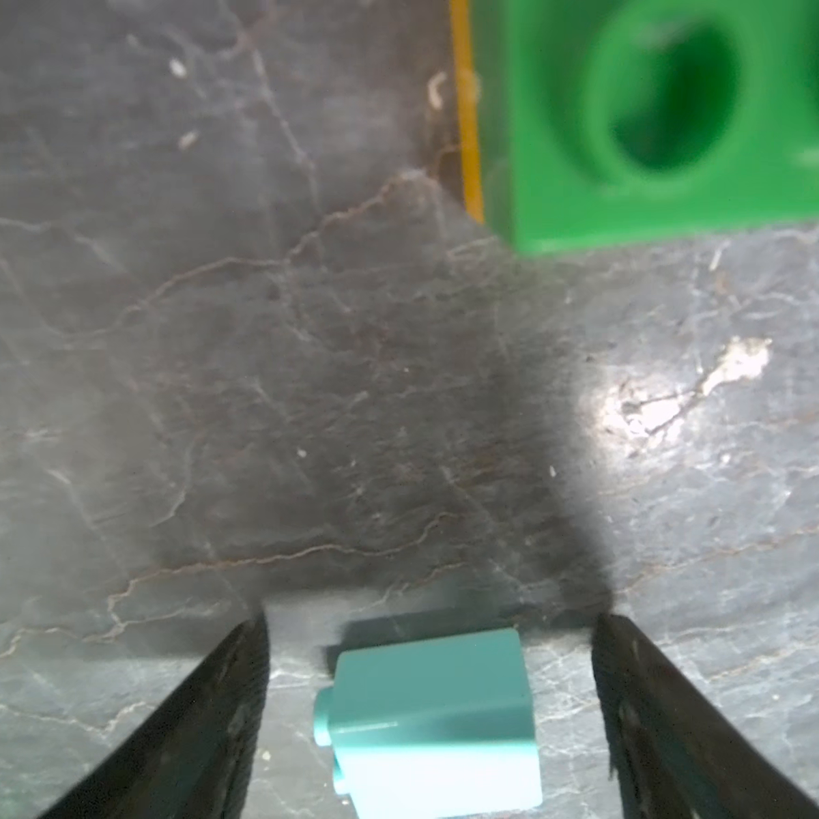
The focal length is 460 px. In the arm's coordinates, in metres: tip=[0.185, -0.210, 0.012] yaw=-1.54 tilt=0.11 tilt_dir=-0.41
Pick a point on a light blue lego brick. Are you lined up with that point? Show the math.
Light blue lego brick: at (434, 715)
Spot straight below the gripper: (432, 651)
Gap right in the picture ≈ 0.000 m
Gap up in the picture ≈ -0.001 m
Picture right, in the arm's axes = (cos(yaw), sin(yaw)) = (cos(-1.54), sin(-1.54)) = (0.031, -1.000)
Picture up, in the arm's axes = (-sin(yaw), cos(yaw)) = (1.000, 0.031)
Move = gap right * picture right + gap up * picture up = 0.000 * (0.031, -1.000) + (-0.001) * (1.000, 0.031) = (-0.001, 0.000) m
Goal = tip + move = (0.185, -0.210) + (-0.001, 0.000) = (0.184, -0.210) m
Distance to move = sqrt((-0.001)^2 + 0.000^2) = 0.001 m
Lined up (within 0.02 m)? 0.001 < 0.02, so yes
